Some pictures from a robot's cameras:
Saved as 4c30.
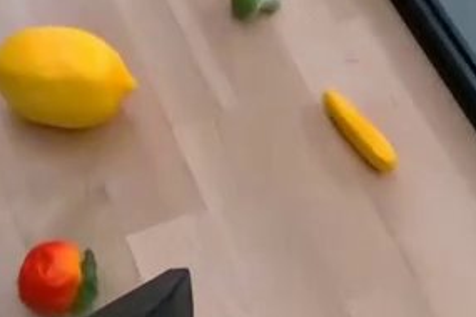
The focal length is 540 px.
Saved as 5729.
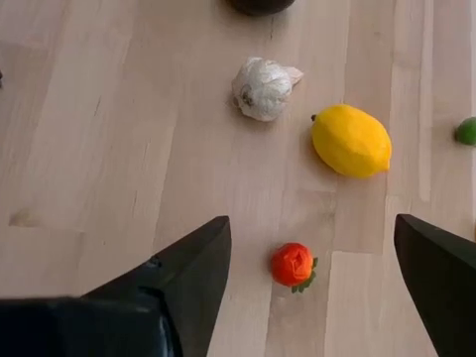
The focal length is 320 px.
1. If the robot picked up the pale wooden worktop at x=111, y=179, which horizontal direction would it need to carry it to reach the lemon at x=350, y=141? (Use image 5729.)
right
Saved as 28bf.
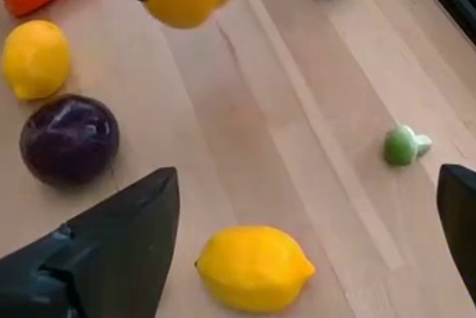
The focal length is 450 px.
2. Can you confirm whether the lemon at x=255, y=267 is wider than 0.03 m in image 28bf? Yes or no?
yes
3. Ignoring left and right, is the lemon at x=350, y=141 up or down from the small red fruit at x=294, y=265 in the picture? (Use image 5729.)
up
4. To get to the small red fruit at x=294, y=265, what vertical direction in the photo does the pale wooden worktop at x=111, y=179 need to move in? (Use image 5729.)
down
